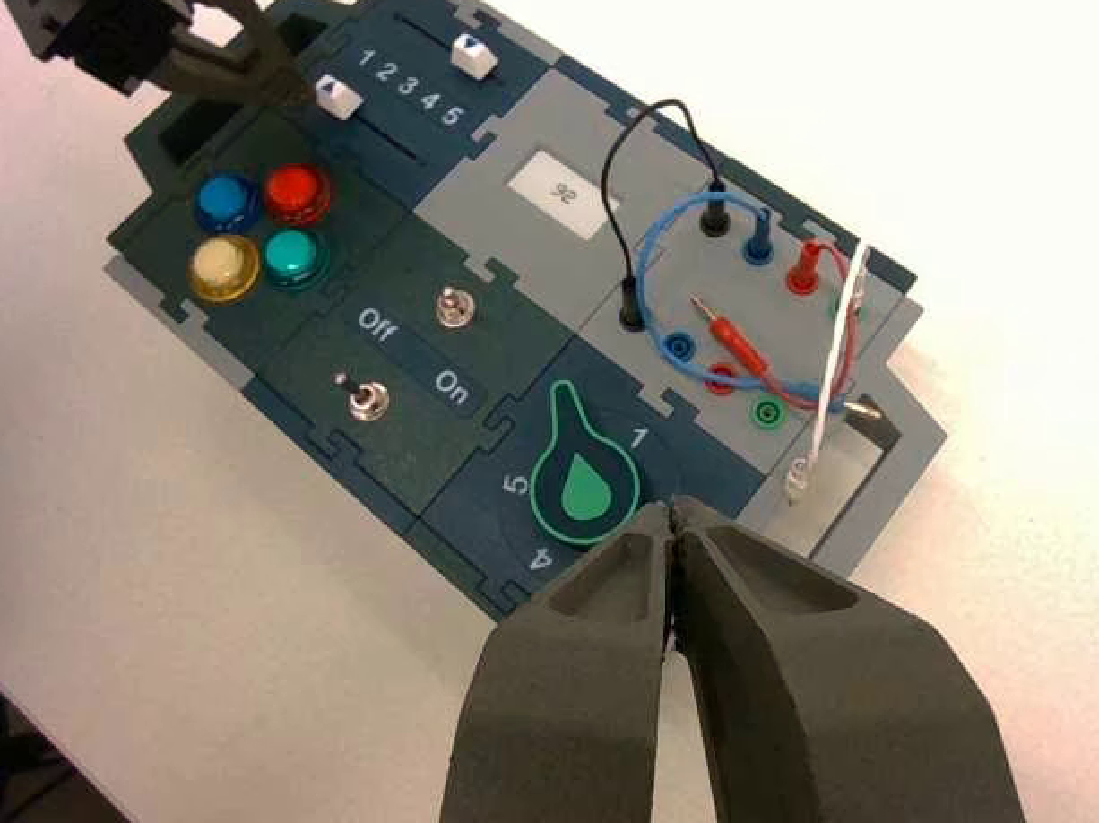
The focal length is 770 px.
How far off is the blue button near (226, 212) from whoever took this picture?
~35 centimetres
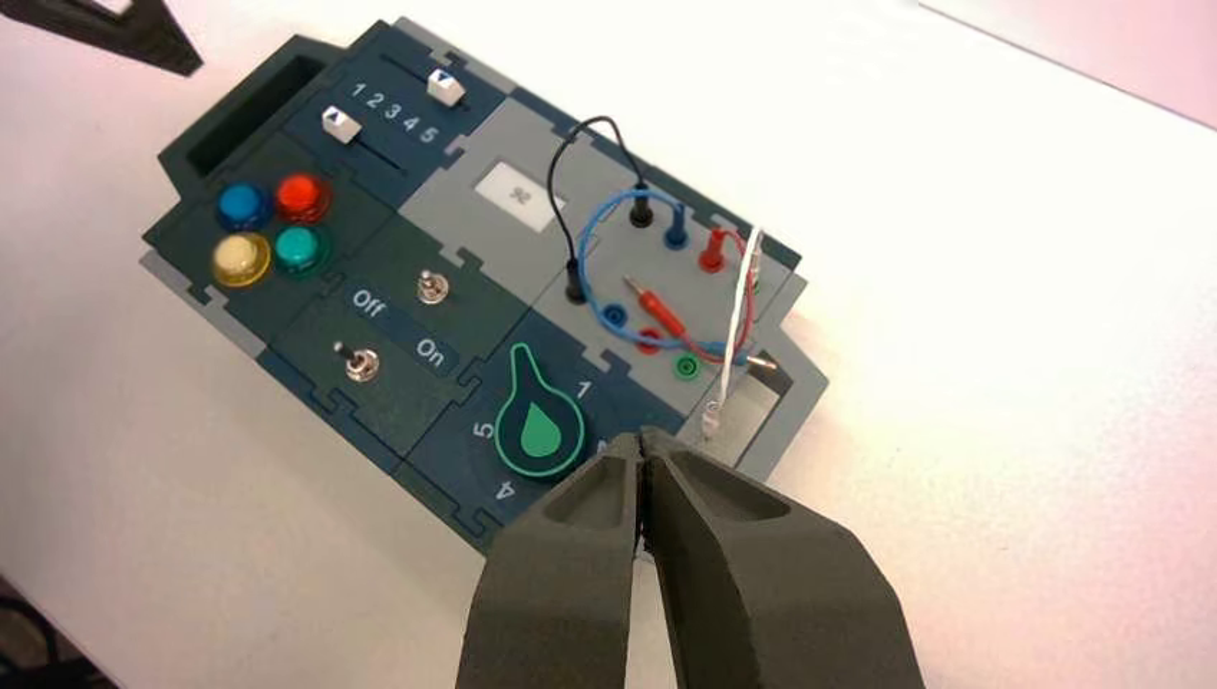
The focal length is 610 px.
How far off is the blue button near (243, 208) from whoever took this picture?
~34 centimetres
